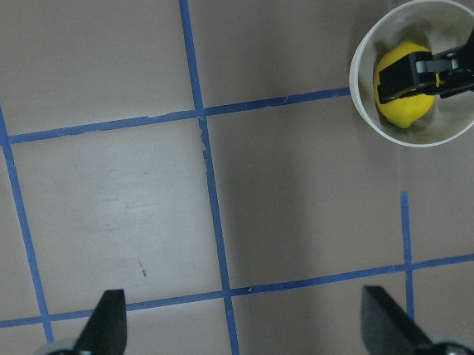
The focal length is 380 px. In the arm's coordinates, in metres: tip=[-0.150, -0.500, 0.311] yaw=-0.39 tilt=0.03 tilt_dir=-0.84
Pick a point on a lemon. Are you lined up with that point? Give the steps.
Lemon: pixel (401, 111)
Going straight down, the gripper lands at: (216, 172)
Error right in the image ≈ 0.201 m
Error up in the image ≈ 0.071 m
Image right, in the arm's axes = (cos(yaw), sin(yaw)) = (cos(-0.39), sin(-0.39)) = (0.925, -0.380)
Image up, in the arm's axes = (-sin(yaw), cos(yaw)) = (0.380, 0.925)
Move = error right × image right + error up × image up = 0.201 × (0.925, -0.380) + 0.071 × (0.380, 0.925) = (0.213, -0.011) m
Target = tip + move = (-0.150, -0.500) + (0.213, -0.011) = (0.063, -0.511) m
Distance to move = √(0.213² + (-0.011)²) = 0.213 m
Lined up (within 0.02 m)? 0.213 ≥ 0.02, so no
